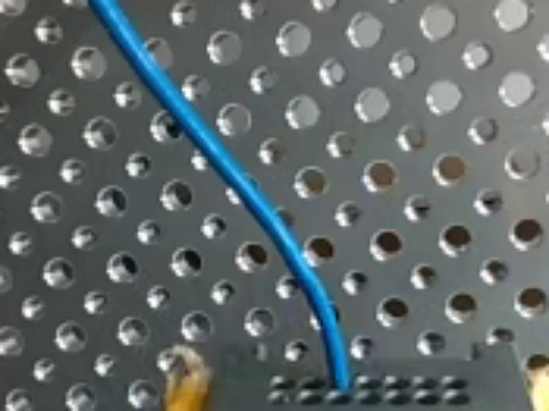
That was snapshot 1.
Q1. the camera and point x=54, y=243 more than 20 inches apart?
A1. no

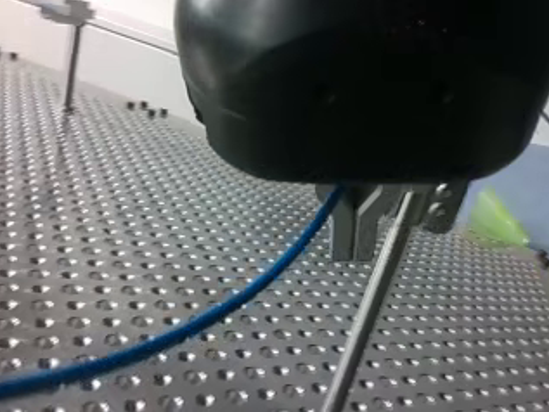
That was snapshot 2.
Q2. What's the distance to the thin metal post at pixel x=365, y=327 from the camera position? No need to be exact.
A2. 8 inches

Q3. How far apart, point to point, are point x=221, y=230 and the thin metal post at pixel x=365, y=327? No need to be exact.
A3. 8 inches

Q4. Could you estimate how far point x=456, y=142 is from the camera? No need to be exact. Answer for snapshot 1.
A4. 10 inches

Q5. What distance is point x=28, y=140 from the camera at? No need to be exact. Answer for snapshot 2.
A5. 18 inches

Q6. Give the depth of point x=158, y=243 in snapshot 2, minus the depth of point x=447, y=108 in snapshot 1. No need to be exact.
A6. 3 inches

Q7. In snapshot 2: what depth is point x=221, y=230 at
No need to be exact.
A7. 15 inches

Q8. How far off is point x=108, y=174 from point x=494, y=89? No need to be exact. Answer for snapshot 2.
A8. 16 inches

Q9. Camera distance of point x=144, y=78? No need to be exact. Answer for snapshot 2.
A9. 48 inches

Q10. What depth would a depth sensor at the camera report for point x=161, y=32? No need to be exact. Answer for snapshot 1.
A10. 11 inches

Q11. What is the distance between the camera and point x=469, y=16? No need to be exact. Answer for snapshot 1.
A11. 10 inches

